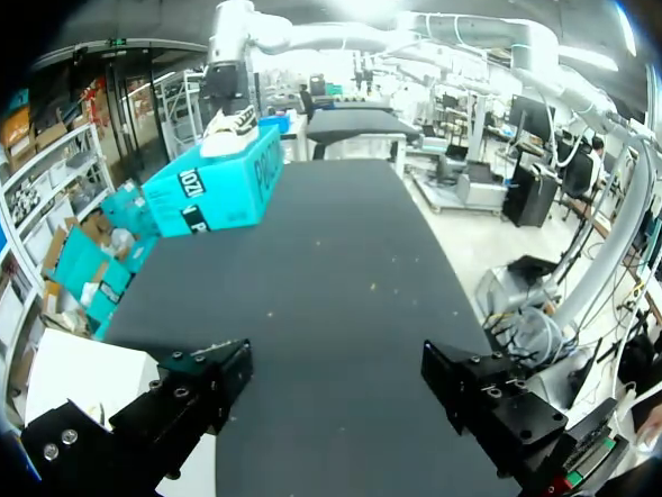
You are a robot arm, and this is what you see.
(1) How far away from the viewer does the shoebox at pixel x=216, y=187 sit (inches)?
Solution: About 17.7 in from the camera.
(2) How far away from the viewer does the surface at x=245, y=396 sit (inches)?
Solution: About 9.4 in from the camera.
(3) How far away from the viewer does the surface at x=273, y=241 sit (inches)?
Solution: About 18.6 in from the camera.
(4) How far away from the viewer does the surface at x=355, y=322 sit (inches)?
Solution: About 12.6 in from the camera.
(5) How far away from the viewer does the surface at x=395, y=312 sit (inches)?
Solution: About 12.9 in from the camera.
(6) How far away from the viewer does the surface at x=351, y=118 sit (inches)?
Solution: About 65.6 in from the camera.
